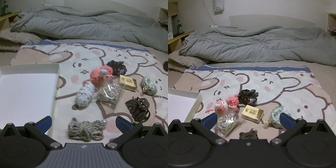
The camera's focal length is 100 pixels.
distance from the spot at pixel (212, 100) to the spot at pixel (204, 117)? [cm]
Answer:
Roughly 11.6cm
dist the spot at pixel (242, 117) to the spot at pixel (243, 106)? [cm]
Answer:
Roughly 6.0cm
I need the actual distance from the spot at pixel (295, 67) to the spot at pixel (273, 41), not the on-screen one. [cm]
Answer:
Roughly 33.6cm
